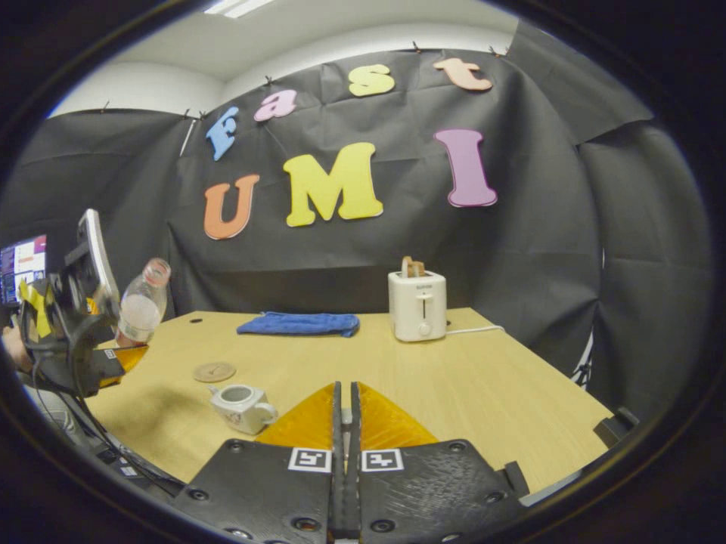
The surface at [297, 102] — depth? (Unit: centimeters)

82.5 cm

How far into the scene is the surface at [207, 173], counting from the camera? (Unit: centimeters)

95.8 cm

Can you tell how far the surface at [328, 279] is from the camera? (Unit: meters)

0.802 m

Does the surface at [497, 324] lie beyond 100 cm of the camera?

no

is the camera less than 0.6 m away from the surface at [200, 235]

no

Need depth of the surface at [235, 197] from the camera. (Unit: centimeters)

90.5 cm

